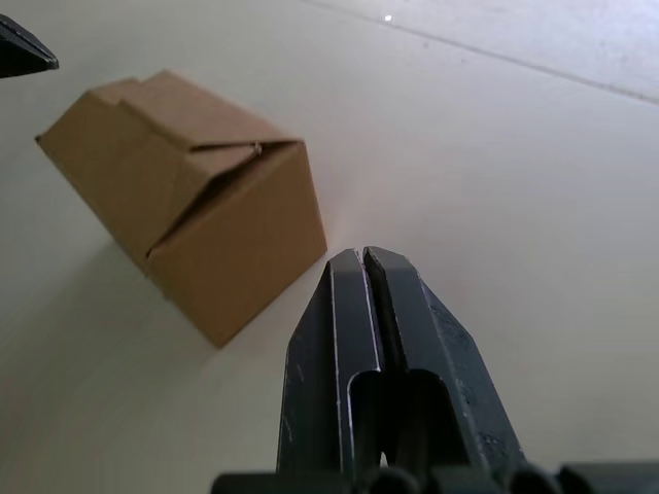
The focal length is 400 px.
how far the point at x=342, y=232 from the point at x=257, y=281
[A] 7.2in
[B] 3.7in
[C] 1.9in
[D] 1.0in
C
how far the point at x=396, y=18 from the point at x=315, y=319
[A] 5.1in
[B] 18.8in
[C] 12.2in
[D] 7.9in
C
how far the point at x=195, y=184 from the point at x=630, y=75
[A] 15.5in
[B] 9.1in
B
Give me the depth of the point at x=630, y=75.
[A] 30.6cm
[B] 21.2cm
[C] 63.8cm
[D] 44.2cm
B
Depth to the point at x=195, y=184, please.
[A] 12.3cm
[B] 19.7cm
A
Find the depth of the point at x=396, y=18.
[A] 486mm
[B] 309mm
B
